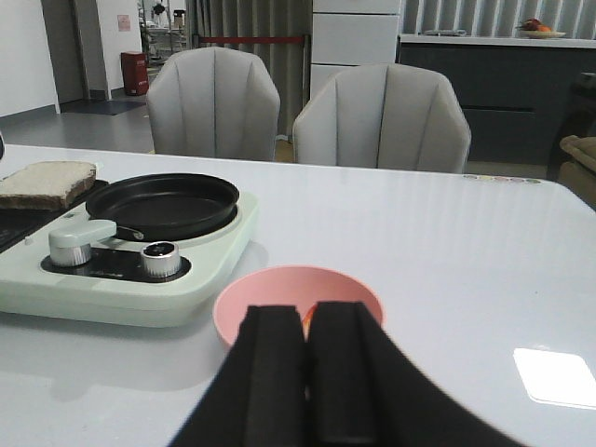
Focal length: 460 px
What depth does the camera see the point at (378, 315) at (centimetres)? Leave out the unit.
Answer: 35.8
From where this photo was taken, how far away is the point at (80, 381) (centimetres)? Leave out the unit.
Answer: 36.2
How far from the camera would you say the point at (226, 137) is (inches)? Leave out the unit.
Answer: 71.6
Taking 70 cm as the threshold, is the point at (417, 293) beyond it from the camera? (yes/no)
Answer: No.
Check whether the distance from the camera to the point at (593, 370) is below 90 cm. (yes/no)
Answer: Yes.
